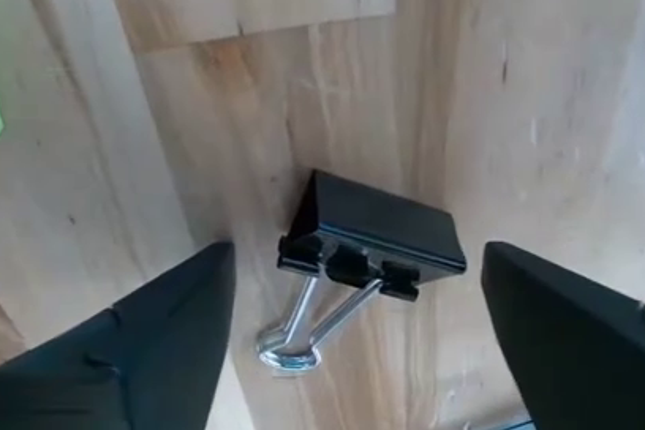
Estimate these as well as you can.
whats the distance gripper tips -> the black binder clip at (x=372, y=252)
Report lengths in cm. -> around 1.5 centimeters
